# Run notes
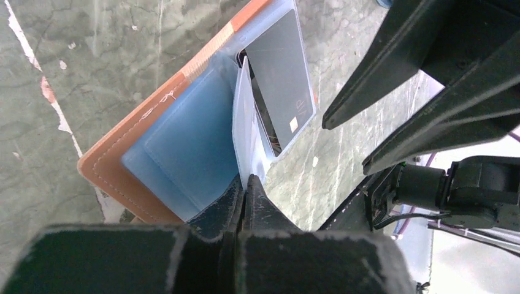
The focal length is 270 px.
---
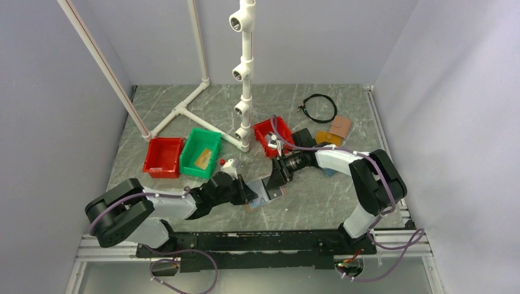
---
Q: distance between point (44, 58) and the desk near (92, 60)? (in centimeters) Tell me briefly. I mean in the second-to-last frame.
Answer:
1.6 cm
